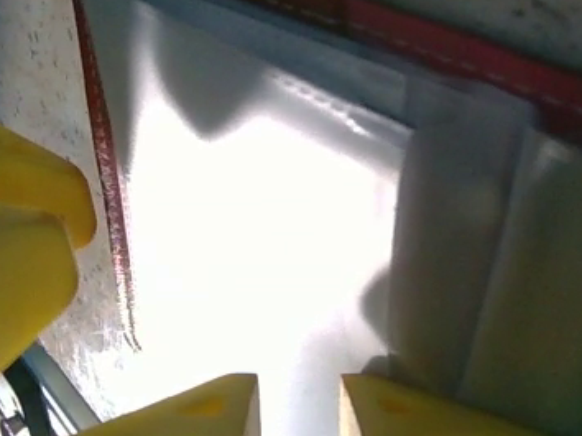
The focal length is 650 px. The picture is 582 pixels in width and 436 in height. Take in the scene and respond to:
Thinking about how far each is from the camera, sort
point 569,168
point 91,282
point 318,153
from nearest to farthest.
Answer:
1. point 569,168
2. point 318,153
3. point 91,282

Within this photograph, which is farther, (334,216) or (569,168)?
(334,216)

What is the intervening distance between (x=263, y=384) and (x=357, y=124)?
63 mm

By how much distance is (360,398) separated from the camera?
82 mm

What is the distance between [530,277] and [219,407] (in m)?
0.04

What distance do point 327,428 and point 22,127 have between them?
0.410ft

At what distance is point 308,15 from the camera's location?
76 millimetres

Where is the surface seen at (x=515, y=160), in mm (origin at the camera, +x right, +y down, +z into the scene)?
(22, -6, 62)

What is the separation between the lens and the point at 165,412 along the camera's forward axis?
7.9 centimetres

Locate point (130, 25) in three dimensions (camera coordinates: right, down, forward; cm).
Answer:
(-2.6, -3.1, 10.1)

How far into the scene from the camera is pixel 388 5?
7.0 centimetres

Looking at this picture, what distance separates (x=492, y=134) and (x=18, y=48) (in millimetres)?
135

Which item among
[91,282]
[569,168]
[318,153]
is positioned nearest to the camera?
[569,168]

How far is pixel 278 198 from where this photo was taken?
0.09 m

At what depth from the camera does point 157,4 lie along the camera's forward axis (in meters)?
0.09

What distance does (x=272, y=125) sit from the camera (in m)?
0.09

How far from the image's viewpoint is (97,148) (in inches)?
5.35

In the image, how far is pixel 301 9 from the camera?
0.08 meters

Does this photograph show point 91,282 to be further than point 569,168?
Yes

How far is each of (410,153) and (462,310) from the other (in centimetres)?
1.9

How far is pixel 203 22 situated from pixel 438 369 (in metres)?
0.06

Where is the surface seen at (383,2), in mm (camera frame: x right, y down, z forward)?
(10, -24, 70)

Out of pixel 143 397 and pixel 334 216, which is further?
pixel 143 397
